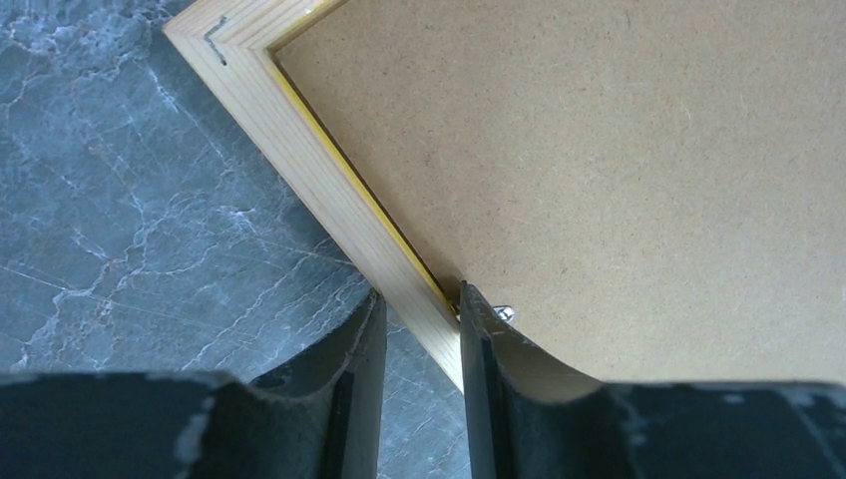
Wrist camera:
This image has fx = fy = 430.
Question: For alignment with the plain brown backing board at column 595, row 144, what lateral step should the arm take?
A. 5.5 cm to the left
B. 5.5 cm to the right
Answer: B

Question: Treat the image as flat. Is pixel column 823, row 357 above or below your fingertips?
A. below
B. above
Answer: A

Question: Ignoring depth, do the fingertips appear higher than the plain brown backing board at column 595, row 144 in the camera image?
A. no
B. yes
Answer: A

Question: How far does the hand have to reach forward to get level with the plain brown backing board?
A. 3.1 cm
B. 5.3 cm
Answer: A

